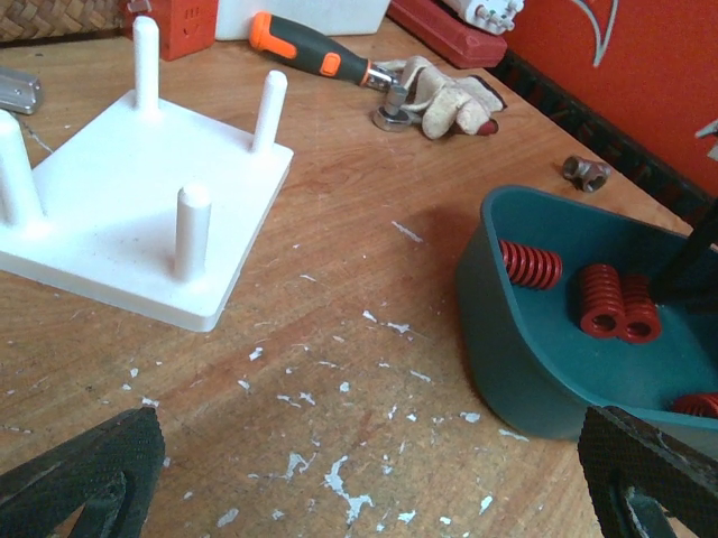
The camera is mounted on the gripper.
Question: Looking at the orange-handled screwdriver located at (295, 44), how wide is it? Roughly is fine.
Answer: roughly 3 cm

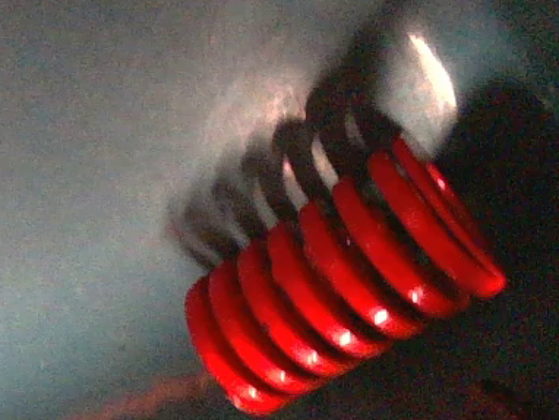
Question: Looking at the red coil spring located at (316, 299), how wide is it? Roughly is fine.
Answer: roughly 3 cm

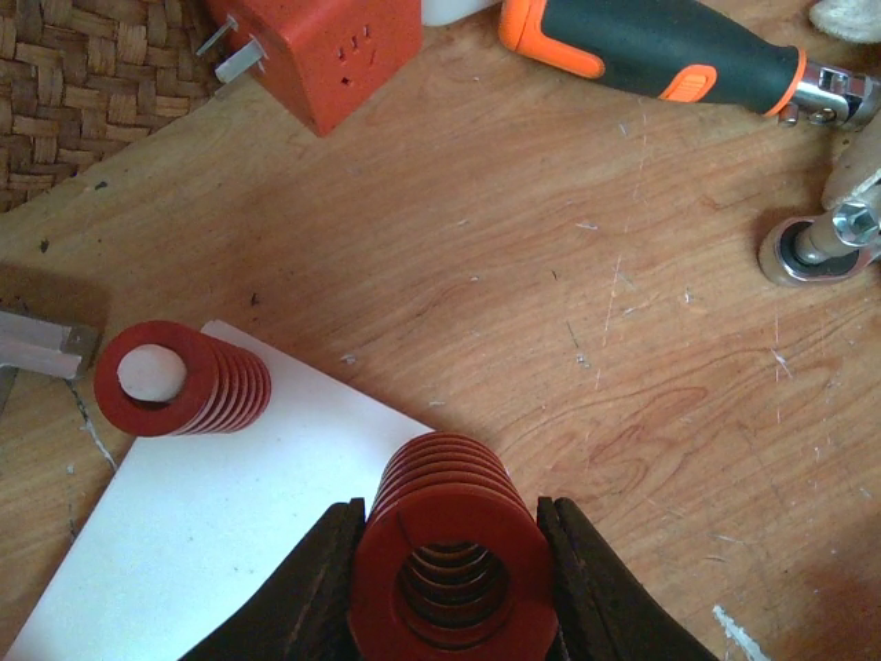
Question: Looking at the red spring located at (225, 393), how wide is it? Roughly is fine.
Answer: roughly 3 cm

